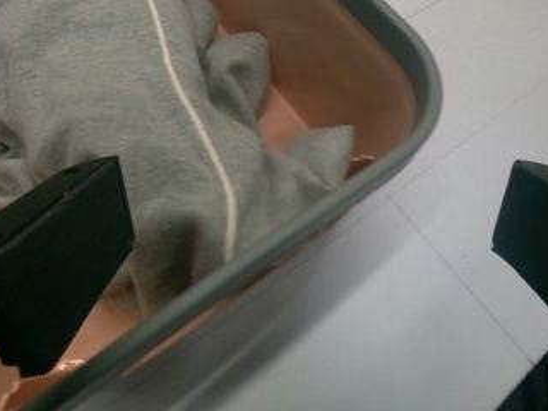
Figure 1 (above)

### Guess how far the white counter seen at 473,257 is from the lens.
7.6 in

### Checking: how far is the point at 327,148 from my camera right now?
5.2 in

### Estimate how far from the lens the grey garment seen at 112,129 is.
4.4 in

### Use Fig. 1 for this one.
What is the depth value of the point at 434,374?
6.7 in

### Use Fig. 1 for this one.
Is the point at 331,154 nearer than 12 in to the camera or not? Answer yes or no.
yes

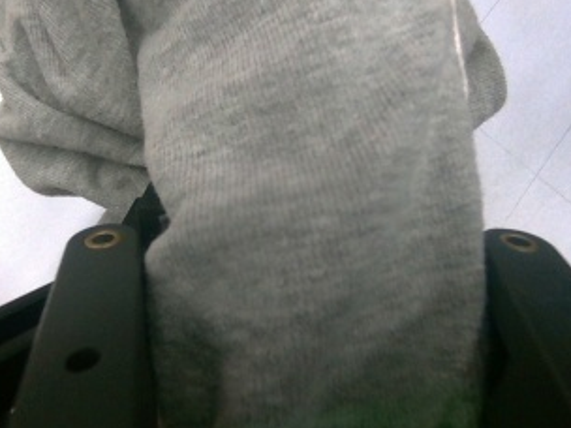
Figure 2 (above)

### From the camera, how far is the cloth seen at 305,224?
2.5 in

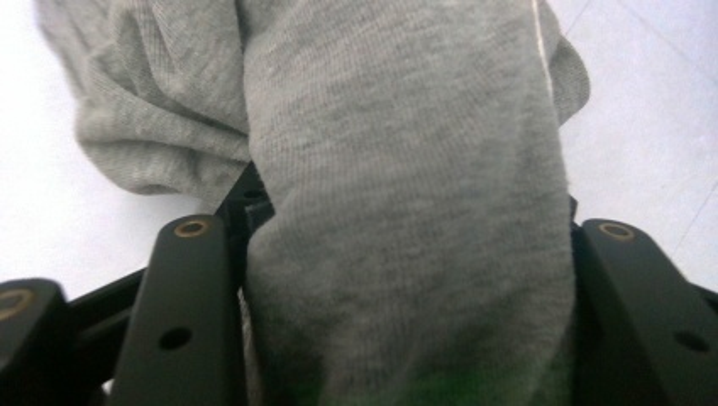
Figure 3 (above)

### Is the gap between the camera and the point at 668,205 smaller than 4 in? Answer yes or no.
no

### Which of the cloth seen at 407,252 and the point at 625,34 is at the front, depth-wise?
the cloth seen at 407,252

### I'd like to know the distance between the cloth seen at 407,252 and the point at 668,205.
5.8 in

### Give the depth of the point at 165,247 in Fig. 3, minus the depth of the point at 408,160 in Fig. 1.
-1.7 in

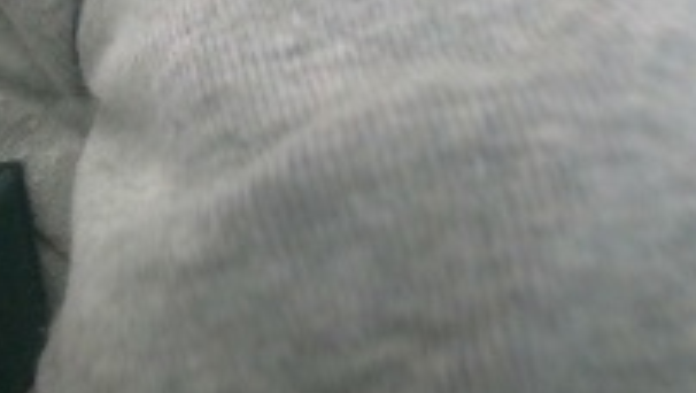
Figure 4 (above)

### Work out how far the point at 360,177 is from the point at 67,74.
1.7 in

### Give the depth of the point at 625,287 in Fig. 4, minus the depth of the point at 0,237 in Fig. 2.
-7.0 in

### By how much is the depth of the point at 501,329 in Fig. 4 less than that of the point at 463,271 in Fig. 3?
0.8 in

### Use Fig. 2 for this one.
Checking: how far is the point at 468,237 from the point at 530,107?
10.4 in

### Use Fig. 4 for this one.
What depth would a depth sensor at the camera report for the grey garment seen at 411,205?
1.8 in

